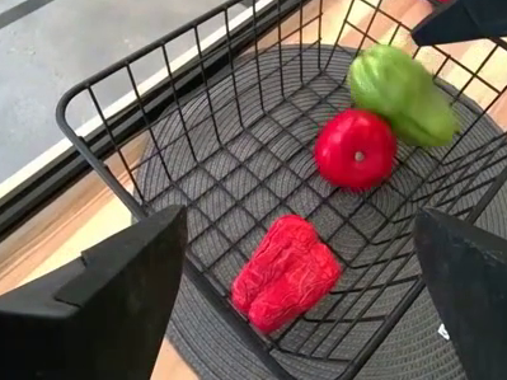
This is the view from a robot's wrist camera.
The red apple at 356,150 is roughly 6.5 centimetres across.
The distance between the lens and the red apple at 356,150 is 33.0 centimetres.
